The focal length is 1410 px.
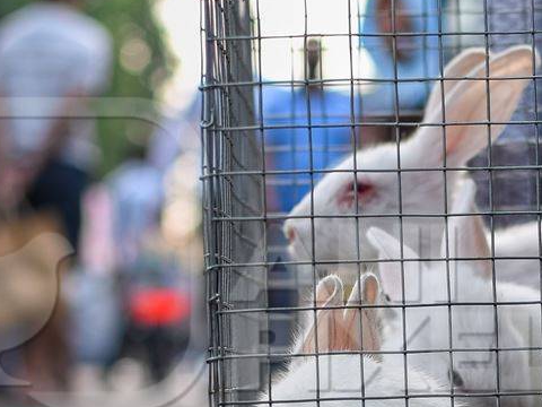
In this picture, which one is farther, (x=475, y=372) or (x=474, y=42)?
(x=474, y=42)

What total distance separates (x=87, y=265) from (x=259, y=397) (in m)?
6.31

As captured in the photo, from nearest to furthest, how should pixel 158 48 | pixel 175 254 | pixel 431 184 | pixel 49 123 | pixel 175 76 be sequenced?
pixel 431 184 < pixel 175 76 < pixel 49 123 < pixel 175 254 < pixel 158 48

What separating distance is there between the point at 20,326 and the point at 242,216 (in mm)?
4673

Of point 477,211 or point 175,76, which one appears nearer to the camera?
point 477,211

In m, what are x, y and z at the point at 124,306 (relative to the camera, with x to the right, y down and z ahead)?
(-1.25, 0.88, 12.00)

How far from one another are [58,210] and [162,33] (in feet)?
53.4

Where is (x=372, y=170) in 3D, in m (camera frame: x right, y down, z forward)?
(0.18, -0.06, 2.48)

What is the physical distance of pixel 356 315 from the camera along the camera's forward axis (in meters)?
2.44

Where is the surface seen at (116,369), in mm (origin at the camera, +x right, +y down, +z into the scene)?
(-1336, 1433, 12186)

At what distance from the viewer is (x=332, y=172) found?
8.35 ft

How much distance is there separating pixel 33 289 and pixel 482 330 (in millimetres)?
4796

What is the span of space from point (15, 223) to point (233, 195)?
16.1 feet

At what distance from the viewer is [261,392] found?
2.43 m

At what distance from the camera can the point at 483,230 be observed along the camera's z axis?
2603 millimetres

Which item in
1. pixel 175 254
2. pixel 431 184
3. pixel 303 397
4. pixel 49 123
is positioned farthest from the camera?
pixel 175 254

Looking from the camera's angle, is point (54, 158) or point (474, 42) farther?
point (54, 158)

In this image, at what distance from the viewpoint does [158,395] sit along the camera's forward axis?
9.86 m

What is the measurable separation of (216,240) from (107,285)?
9079 millimetres

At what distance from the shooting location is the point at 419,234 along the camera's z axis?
281 cm

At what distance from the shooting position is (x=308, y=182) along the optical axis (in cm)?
316

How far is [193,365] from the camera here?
1086 cm

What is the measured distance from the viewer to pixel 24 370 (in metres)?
7.47
